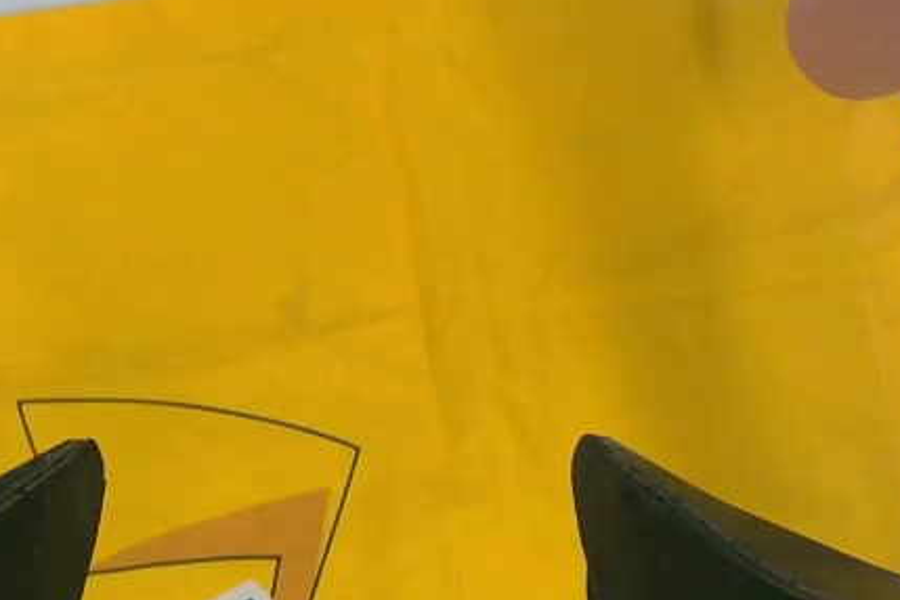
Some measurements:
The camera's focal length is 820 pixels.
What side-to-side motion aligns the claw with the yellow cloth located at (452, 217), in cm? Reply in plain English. It's 5.9 cm right.
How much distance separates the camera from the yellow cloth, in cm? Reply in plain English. Maybe 42.1 cm.
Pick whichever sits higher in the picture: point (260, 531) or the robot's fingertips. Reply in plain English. The robot's fingertips are higher in the picture.
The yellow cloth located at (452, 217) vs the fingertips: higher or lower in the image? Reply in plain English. In the image, the yellow cloth located at (452, 217) appears higher than the fingertips.
